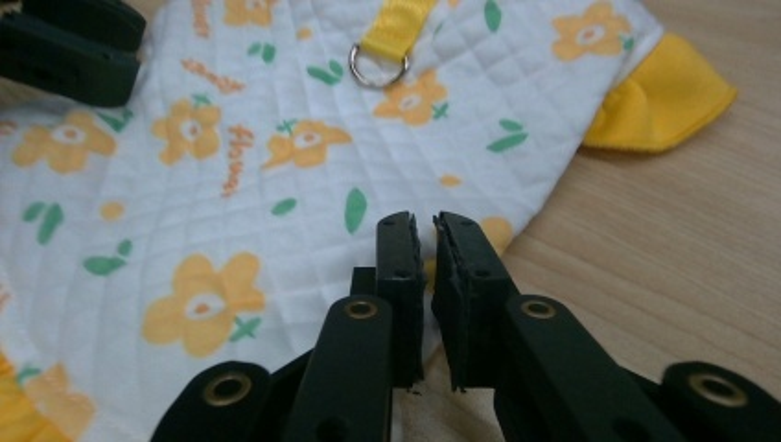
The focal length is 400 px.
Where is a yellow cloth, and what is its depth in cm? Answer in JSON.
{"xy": [673, 96], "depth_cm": 14.3}
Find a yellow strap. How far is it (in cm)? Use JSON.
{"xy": [391, 35], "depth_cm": 16.2}
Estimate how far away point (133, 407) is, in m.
0.09
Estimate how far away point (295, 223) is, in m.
0.11
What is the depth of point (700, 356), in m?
0.10
